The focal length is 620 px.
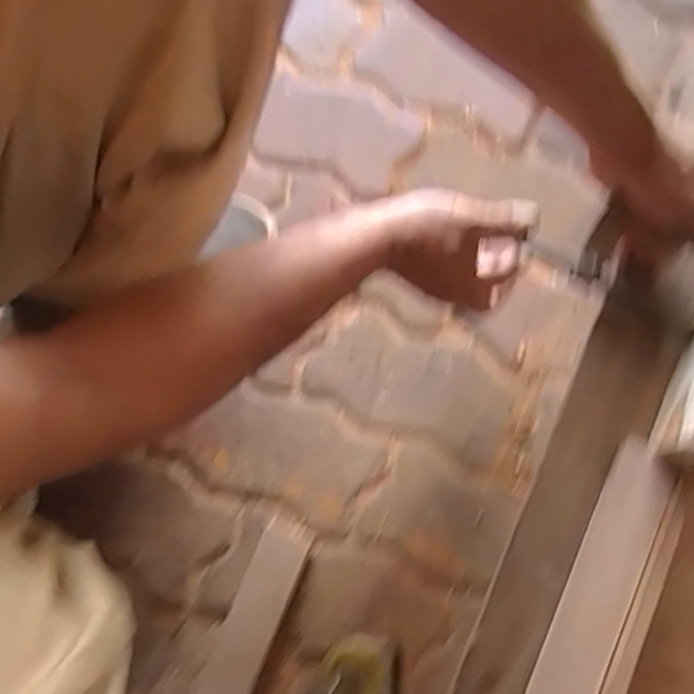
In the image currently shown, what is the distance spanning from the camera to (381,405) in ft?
2.025

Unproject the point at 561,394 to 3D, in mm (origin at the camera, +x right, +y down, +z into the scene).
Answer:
(214, 47, 601)

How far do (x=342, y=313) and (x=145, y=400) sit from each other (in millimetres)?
302

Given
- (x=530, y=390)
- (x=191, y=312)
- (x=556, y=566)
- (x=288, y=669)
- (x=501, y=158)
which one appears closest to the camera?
(x=191, y=312)

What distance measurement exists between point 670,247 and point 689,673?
38.5 centimetres

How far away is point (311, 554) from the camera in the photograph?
0.582 metres

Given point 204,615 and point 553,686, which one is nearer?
point 553,686

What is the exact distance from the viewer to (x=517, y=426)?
597 millimetres

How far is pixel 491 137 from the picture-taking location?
68.0 centimetres

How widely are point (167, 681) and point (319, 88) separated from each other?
0.617m

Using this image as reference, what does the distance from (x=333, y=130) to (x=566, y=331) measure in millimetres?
327

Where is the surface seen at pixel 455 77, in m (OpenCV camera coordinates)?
(0.120, -0.289, 0.699)

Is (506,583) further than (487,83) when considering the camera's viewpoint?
No

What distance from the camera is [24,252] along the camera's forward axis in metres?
0.439

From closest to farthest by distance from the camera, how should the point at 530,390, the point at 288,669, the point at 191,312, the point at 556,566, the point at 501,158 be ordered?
the point at 191,312
the point at 556,566
the point at 288,669
the point at 530,390
the point at 501,158

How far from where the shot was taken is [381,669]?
20.80 inches

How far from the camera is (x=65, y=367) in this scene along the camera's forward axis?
1.138ft

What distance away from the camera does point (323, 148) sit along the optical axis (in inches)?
27.26

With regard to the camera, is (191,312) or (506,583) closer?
(191,312)

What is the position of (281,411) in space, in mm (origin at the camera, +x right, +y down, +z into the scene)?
(-64, 66, 631)

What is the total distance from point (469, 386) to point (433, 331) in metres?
0.066

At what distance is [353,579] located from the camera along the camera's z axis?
57.0cm

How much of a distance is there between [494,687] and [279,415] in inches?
12.73
